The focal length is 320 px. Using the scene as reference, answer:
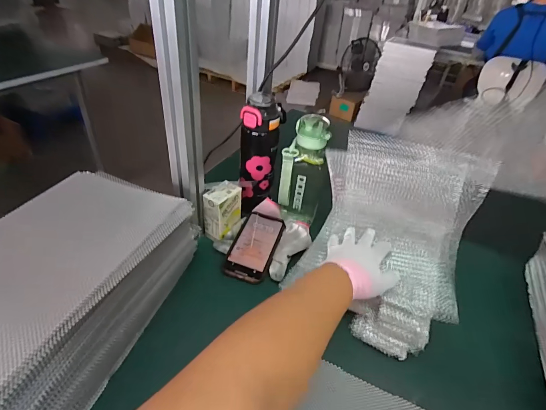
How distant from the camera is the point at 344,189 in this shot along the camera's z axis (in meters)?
0.562

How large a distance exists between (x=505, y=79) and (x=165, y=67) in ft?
7.015

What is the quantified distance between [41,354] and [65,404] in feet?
0.292

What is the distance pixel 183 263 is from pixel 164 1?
0.391 meters

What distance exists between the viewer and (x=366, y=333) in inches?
18.97

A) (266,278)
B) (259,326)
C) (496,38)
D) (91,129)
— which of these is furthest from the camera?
(496,38)

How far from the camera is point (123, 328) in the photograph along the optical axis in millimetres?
426

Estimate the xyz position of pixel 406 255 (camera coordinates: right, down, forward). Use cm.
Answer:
(22.5, 8.5, 53.6)

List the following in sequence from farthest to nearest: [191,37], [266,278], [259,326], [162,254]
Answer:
[266,278] > [162,254] > [191,37] > [259,326]

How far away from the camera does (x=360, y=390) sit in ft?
1.454

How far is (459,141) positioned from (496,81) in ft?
1.265

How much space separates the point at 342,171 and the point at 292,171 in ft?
0.387

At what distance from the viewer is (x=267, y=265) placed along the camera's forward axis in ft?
1.930

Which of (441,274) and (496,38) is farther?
(496,38)

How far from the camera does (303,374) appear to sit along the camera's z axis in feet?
1.015

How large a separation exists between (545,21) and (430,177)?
1.954 metres

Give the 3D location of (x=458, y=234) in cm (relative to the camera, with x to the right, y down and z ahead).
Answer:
(30.7, 4.8, 52.3)

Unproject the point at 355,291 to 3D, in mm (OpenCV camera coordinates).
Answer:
(108, 114, 417)

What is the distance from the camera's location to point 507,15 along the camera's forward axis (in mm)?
1759

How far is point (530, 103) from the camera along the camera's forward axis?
1.816 m

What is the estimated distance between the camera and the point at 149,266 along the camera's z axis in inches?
17.61

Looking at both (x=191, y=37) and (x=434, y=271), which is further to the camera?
(x=434, y=271)

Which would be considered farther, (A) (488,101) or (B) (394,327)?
(A) (488,101)
